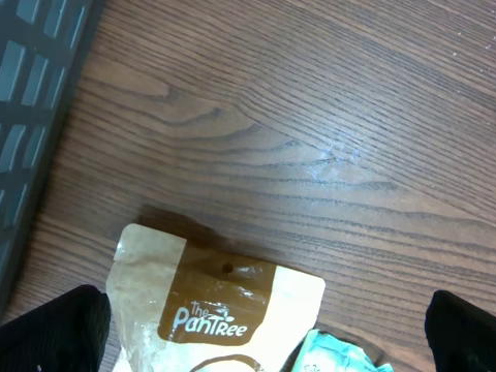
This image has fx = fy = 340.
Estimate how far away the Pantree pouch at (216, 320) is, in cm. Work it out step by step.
Physical size ≈ 14.3 cm
Endpoints: (106, 289), (297, 344)
Apparent size = √((297 - 106)² + (344 - 289)²) = 199 px
Distance from the camera = focal length × physical size / apparent size = 340 × 14.3 / 199 = 24.4 cm
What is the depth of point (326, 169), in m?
0.26
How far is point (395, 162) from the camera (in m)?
0.26
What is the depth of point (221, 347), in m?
0.24
